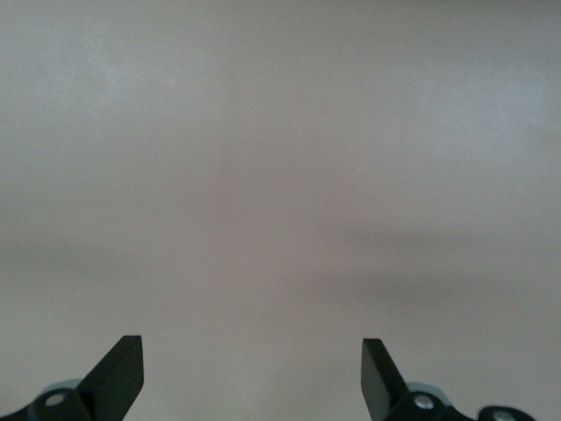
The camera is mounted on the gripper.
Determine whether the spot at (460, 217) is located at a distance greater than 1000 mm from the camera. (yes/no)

No.

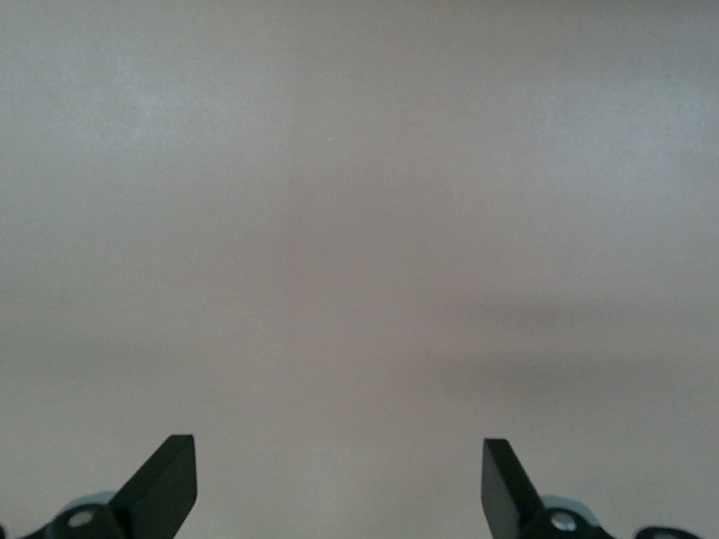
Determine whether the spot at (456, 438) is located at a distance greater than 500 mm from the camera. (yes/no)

Yes.

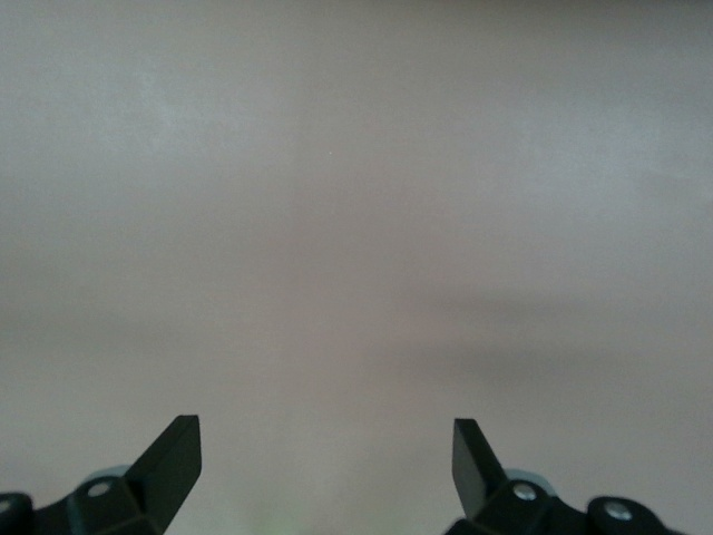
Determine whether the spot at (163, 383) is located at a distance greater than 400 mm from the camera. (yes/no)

Yes.

